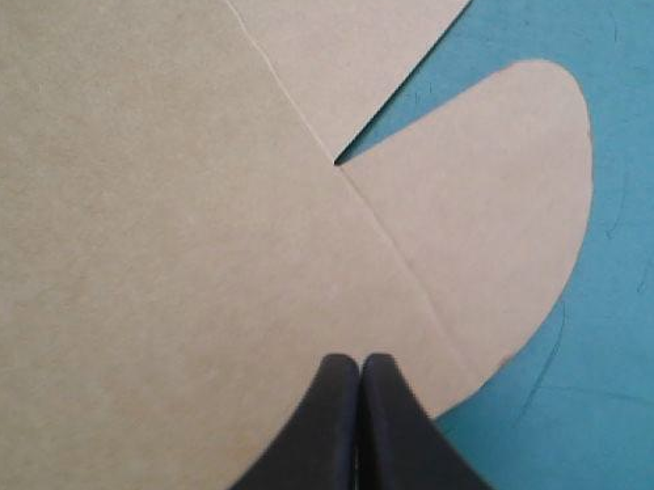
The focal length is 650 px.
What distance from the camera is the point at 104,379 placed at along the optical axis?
0.723 feet

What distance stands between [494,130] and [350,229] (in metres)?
0.07

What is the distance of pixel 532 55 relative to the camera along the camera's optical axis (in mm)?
259

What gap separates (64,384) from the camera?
220 millimetres

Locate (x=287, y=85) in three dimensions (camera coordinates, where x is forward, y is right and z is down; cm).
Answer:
(25.4, -1.5, -6.3)

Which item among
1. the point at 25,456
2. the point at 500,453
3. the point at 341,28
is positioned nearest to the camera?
the point at 25,456

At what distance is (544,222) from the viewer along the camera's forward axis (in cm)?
24.4

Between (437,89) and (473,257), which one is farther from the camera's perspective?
(437,89)

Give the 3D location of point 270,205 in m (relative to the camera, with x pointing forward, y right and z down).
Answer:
(0.238, -0.021, -0.015)

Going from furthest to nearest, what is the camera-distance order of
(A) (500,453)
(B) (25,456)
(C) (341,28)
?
1. (C) (341,28)
2. (A) (500,453)
3. (B) (25,456)

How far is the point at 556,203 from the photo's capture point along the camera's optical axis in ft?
0.81

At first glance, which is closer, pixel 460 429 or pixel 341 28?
pixel 460 429

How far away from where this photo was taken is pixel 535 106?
10.06 inches

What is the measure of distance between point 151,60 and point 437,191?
0.12 m

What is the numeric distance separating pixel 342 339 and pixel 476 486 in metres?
0.15

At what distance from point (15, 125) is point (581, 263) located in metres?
0.22

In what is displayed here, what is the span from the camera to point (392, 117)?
0.26 m

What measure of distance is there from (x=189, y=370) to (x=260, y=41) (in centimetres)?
13.0

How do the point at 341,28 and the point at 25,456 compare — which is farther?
the point at 341,28

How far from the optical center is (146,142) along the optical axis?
24.3cm

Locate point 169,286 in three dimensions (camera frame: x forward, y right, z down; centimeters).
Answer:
(22.9, -5.5, 1.4)

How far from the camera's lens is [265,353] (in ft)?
0.73

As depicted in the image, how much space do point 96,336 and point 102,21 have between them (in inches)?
4.76
